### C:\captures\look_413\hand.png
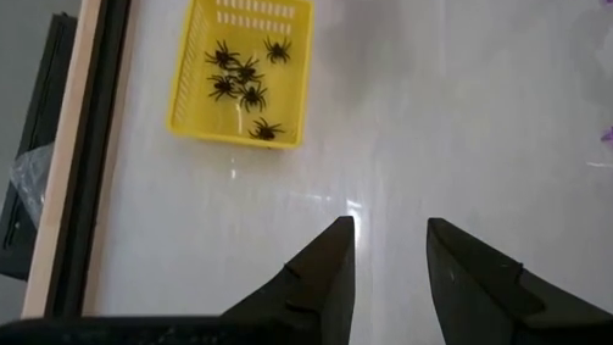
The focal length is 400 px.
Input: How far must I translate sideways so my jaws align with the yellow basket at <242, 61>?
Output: Left 12.9 cm.
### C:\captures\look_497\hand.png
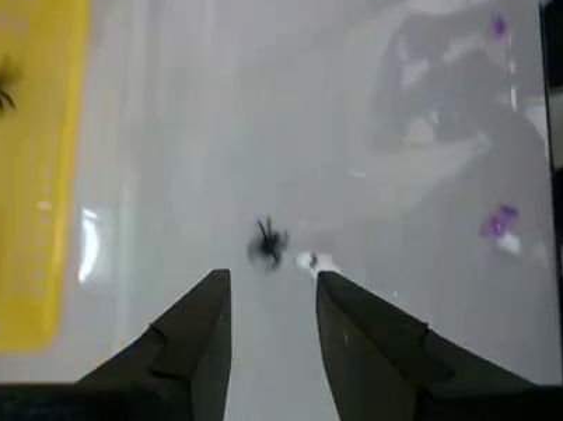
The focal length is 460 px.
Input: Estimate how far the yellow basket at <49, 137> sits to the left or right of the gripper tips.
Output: Left 8.9 cm.
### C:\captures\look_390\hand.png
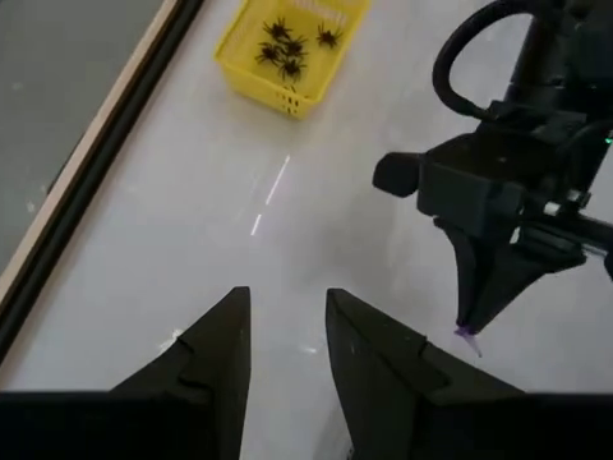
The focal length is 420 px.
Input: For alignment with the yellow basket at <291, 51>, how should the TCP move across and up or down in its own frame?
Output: Right 3.1 cm / up 9.0 cm.
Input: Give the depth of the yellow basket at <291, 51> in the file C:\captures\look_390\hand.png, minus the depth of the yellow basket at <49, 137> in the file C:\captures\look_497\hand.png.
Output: 26.4 cm.
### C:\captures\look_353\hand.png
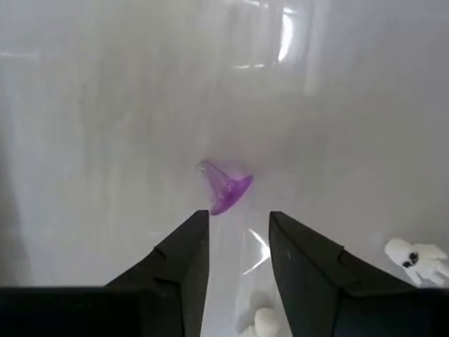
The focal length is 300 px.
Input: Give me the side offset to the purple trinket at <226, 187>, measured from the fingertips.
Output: Left 0.4 cm.
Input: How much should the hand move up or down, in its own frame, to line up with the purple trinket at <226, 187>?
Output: Up 0.2 cm.
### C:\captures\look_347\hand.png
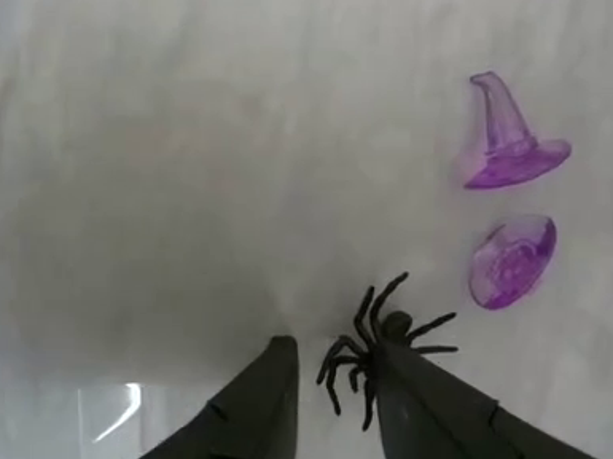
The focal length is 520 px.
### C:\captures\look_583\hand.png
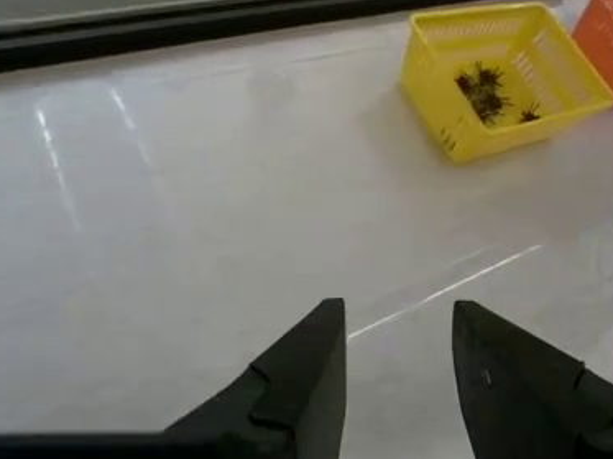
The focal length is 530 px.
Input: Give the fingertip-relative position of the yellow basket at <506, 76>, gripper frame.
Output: Right 12.7 cm / up 2.3 cm / forward 40.2 cm.
